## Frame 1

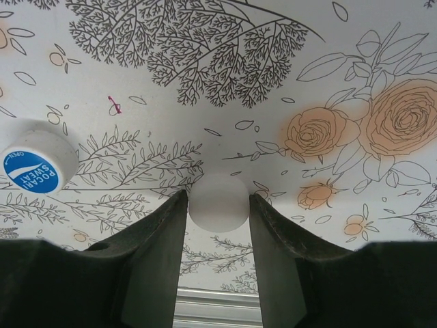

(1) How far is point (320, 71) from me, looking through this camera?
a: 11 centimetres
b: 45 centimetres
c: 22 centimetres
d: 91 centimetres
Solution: a
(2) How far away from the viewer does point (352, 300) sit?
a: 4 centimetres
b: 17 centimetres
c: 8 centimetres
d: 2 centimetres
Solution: a
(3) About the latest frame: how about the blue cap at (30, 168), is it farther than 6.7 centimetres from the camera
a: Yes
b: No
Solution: a
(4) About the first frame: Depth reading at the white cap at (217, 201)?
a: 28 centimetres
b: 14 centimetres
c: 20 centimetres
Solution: b
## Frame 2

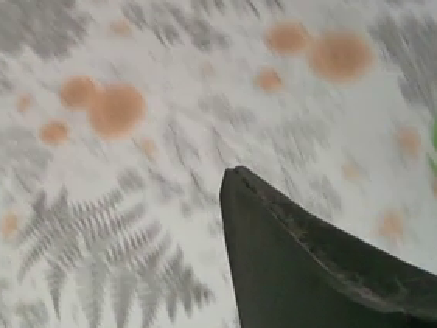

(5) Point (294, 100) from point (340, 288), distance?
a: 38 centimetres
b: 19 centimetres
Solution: a
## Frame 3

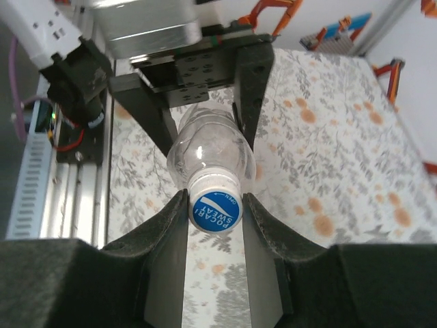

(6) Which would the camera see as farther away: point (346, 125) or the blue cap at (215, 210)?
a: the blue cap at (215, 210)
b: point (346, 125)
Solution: b
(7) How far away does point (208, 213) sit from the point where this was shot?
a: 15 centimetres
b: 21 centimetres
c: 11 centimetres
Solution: c
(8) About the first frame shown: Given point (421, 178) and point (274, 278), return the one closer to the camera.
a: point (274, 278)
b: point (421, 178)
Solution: a
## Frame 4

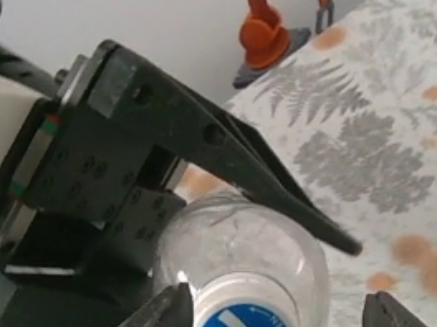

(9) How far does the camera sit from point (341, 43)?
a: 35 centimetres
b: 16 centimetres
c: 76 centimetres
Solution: c
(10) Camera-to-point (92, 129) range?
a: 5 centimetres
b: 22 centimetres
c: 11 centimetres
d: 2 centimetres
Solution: b
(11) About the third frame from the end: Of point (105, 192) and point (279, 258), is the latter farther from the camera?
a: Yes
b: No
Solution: b
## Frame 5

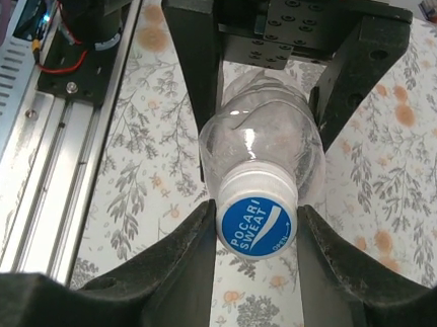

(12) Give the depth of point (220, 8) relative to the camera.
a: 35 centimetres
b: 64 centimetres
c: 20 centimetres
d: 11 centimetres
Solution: c
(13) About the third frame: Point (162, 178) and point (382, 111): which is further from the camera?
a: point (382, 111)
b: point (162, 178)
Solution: a
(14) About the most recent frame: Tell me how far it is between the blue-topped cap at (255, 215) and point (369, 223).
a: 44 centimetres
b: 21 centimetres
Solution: a
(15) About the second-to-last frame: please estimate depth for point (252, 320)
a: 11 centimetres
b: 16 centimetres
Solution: b
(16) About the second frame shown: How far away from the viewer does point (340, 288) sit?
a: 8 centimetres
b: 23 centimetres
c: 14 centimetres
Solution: a
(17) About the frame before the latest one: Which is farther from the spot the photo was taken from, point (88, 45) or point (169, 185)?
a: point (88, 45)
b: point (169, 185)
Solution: a
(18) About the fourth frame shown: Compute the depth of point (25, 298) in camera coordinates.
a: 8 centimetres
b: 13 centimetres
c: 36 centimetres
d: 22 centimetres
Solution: d
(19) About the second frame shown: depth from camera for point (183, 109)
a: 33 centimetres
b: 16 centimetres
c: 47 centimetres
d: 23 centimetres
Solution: c
